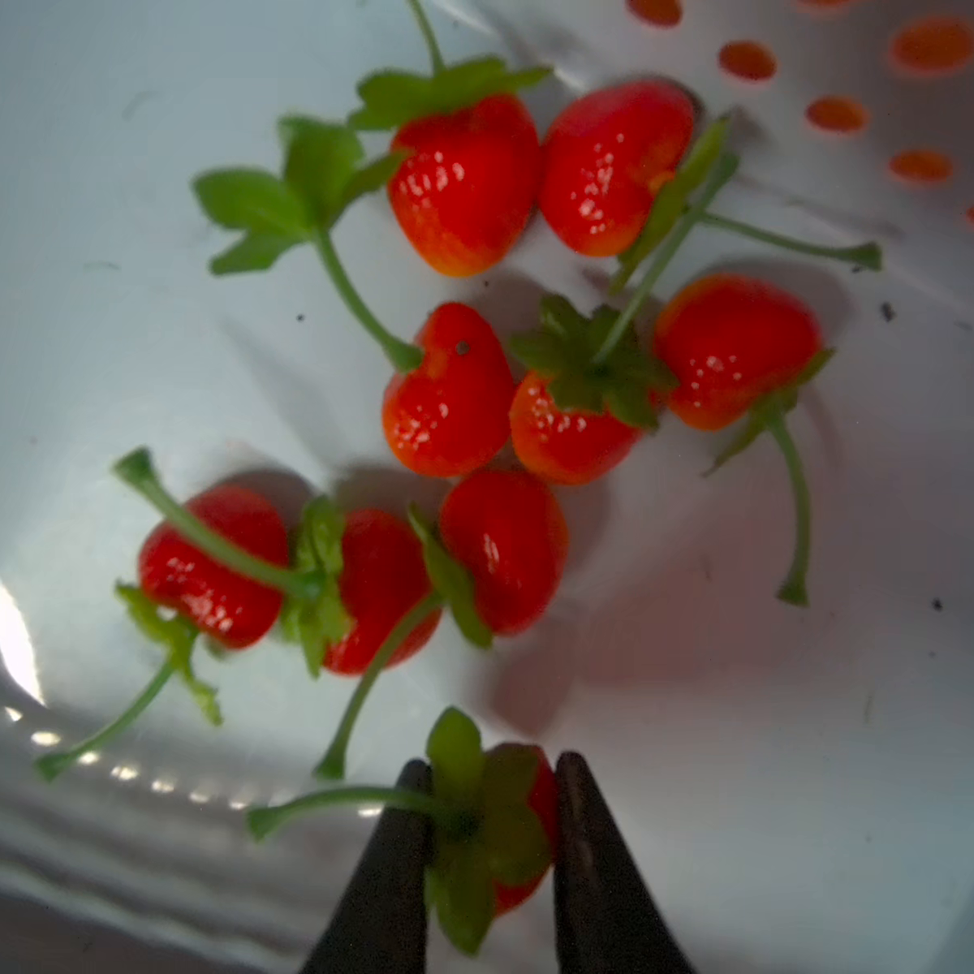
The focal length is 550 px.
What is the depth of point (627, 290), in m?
0.10
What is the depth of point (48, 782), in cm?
11.0
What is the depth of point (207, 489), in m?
0.10
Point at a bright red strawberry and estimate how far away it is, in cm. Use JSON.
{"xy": [449, 400], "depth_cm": 8.7}
